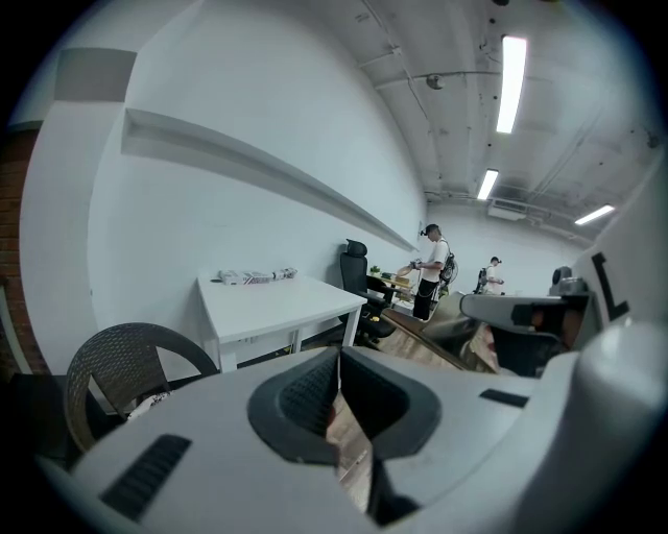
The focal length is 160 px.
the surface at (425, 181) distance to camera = 3.40 metres
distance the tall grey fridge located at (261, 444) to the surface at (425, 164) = not found
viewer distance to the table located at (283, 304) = 0.66 metres
